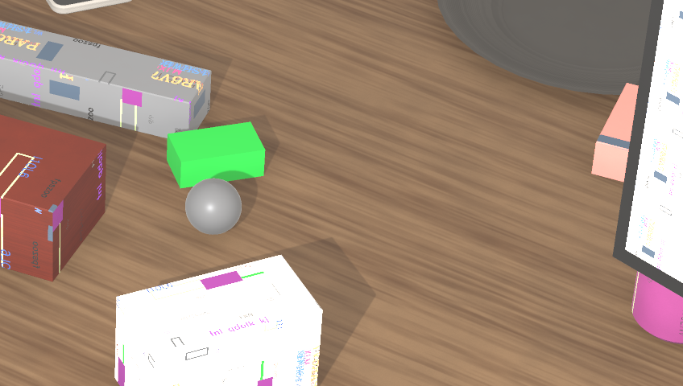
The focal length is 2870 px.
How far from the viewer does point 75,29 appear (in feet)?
7.296

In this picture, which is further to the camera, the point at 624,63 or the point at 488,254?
the point at 624,63

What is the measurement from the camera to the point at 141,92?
6.885ft

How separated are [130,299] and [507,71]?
477 mm

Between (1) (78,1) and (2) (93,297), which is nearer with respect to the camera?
(2) (93,297)

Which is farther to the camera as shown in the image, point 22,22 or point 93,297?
point 22,22

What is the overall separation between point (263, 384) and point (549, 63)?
0.458 metres

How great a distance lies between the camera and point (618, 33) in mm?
2260

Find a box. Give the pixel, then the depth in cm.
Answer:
(221, 330), 183.4 cm

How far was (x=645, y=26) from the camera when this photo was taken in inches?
89.36

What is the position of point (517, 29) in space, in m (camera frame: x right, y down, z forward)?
(0.138, -0.129, 2.255)

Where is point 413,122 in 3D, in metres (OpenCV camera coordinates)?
(0.054, -0.053, 2.152)

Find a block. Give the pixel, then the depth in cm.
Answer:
(215, 153), 206.5 cm

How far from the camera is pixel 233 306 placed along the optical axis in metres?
1.854

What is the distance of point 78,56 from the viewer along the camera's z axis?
212.9 cm

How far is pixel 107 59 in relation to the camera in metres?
2.129

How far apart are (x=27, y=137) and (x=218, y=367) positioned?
10.20 inches

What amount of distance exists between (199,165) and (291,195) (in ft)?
0.229

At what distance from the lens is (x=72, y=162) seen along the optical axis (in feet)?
6.506
